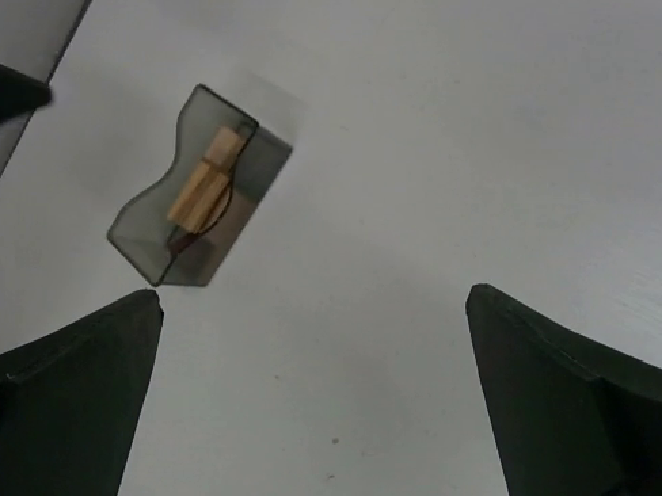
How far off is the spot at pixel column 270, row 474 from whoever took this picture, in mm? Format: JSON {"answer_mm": 441}
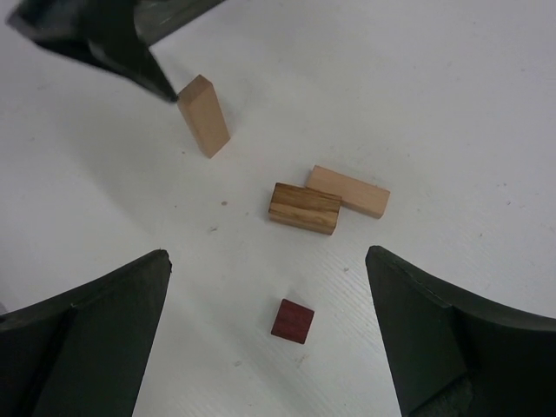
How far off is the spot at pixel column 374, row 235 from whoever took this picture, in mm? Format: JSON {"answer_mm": 316}
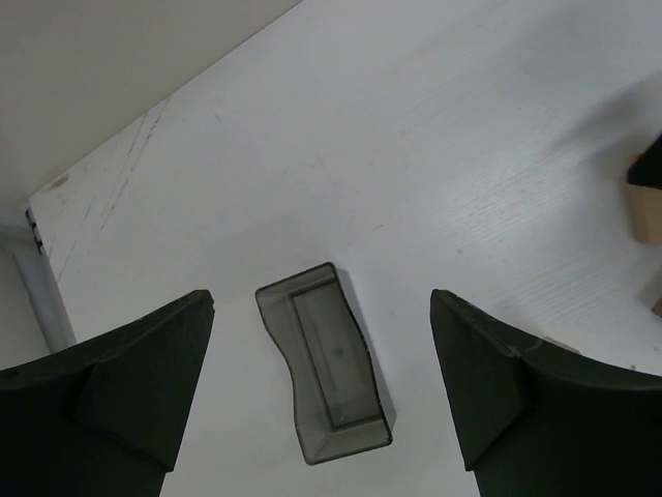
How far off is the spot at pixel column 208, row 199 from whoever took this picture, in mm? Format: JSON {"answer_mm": 465}
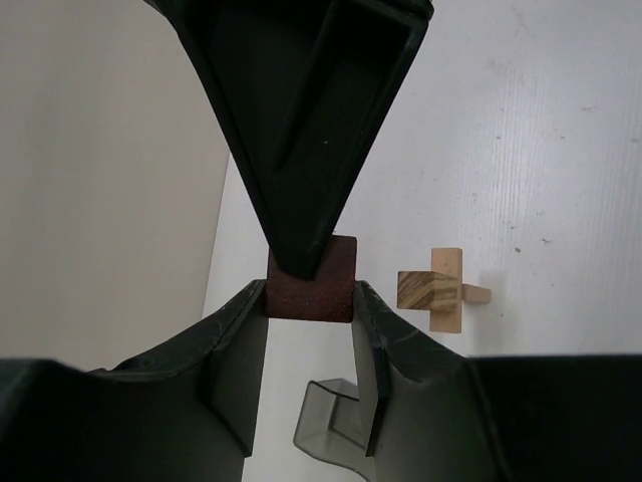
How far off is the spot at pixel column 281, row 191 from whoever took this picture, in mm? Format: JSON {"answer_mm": 121}
